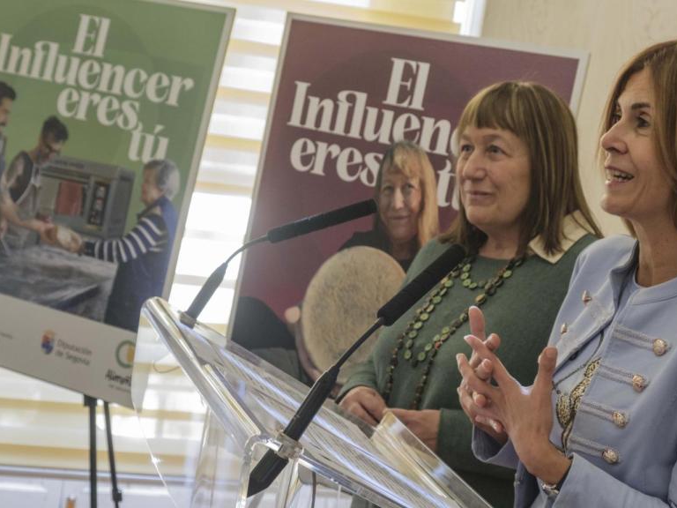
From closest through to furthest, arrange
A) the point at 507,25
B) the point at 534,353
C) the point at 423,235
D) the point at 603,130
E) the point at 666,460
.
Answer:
the point at 666,460
the point at 603,130
the point at 534,353
the point at 423,235
the point at 507,25

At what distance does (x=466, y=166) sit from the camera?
6.92 ft

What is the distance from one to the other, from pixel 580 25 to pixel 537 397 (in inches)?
102

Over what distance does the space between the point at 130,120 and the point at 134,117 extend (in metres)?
0.02

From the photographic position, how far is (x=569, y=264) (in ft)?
6.63

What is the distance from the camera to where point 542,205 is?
2.08 metres

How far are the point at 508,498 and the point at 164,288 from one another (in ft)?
4.68

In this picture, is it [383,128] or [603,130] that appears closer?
[603,130]

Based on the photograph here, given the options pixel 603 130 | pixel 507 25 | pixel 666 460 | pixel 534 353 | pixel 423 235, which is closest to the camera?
pixel 666 460

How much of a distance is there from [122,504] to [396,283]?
1608mm

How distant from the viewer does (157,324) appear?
58.4 inches

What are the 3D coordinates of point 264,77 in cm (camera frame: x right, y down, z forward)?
(-28, -66, 382)

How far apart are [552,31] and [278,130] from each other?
1.25 metres

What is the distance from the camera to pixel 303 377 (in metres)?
3.01

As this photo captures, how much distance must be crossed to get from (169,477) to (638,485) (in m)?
0.61

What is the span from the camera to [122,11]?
3.19 metres

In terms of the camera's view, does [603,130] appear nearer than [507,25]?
Yes

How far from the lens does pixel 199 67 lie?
3126 millimetres

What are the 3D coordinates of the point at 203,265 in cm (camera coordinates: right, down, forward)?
(-50, 4, 375)

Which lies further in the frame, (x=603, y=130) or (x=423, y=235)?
(x=423, y=235)

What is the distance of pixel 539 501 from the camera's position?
57.8 inches

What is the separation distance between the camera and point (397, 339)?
2.15 meters

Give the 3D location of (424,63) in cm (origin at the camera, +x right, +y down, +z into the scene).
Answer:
(26, -57, 305)
